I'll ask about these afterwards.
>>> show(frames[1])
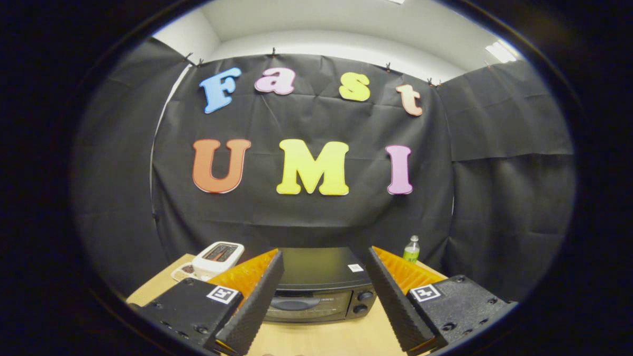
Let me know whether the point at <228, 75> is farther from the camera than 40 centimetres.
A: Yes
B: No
A
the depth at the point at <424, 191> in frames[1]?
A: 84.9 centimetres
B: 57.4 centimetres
A
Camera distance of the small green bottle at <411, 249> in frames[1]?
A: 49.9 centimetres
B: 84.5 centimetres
A
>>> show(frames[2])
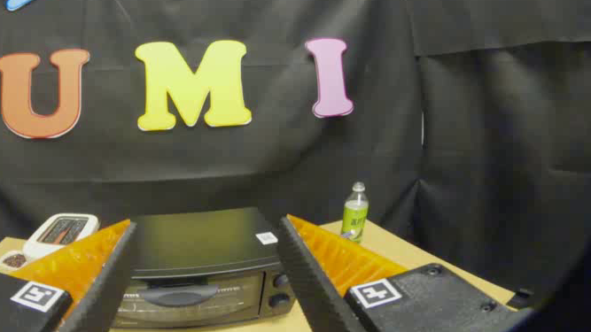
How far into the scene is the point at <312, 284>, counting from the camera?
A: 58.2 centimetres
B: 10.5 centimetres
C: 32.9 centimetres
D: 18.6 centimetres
B
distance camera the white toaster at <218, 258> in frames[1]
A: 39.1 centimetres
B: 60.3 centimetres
A
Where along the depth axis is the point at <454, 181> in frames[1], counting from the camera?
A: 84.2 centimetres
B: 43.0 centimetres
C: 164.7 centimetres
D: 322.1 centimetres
A
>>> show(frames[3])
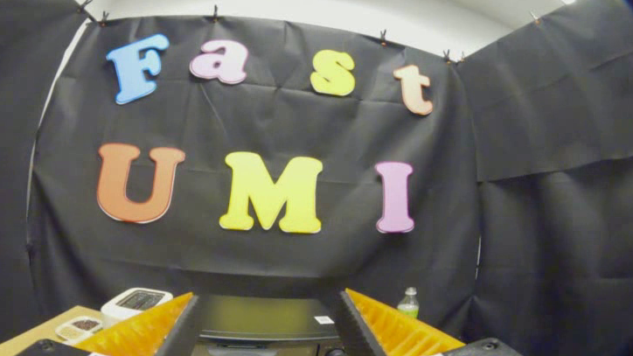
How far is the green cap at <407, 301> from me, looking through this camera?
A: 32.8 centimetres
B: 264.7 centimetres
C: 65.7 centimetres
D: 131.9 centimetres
C
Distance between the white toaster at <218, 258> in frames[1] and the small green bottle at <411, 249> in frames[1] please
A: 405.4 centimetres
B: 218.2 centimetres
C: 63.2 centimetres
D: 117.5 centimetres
C
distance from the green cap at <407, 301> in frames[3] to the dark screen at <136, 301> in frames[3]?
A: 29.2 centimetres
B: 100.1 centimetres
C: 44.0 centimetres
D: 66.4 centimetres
D
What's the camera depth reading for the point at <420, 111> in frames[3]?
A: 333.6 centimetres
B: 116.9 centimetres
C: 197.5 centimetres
B
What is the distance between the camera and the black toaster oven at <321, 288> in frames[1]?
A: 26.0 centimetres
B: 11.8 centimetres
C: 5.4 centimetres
A
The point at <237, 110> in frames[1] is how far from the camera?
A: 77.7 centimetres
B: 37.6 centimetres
A
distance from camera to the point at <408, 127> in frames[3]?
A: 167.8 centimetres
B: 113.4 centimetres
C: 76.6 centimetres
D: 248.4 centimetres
B
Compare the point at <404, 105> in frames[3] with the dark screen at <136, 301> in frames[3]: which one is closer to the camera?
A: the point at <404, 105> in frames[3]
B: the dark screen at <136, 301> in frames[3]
B
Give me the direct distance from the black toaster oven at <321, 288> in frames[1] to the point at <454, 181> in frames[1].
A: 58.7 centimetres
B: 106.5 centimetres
B
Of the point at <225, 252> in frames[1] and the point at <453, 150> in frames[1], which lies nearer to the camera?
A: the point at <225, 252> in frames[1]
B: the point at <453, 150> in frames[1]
A
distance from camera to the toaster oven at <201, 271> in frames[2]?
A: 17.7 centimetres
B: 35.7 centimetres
B
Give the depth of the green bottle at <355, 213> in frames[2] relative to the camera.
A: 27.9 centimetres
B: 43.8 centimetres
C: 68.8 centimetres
C
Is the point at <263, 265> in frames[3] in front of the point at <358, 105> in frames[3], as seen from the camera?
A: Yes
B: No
A
